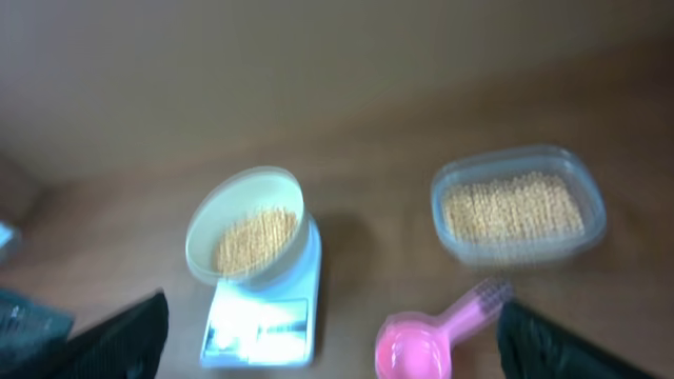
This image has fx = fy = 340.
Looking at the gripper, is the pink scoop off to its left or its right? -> right
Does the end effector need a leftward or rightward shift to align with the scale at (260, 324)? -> left
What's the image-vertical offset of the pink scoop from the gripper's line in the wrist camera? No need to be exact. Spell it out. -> eight inches down
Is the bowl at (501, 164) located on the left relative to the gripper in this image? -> no
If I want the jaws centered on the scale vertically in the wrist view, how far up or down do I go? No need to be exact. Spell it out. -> ten inches down
